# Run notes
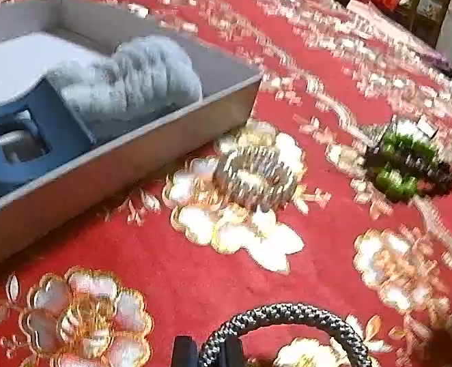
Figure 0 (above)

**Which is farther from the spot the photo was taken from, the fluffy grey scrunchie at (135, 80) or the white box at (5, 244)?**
The fluffy grey scrunchie

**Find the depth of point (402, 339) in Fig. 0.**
6.4 inches

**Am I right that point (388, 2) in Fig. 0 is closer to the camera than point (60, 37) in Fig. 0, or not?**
No

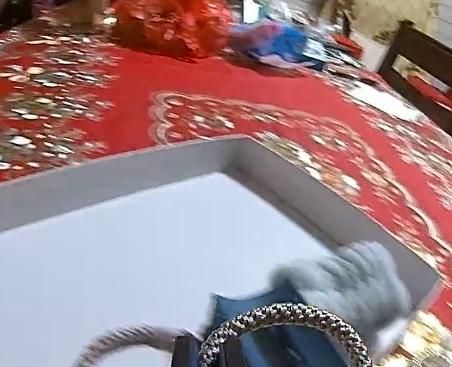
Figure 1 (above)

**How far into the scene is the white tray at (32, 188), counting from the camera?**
9.9 inches

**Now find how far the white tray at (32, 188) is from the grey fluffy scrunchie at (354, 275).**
8.1 inches

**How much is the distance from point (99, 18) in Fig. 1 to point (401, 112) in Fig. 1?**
24.2 inches

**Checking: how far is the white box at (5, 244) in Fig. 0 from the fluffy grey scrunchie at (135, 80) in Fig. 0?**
4.0 inches

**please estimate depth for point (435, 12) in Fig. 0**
118.6 inches

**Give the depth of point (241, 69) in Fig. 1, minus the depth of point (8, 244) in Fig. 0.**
22.6 inches

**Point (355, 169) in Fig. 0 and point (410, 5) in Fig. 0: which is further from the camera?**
Point (410, 5) in Fig. 0

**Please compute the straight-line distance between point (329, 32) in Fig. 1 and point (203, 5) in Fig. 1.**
24.5 inches

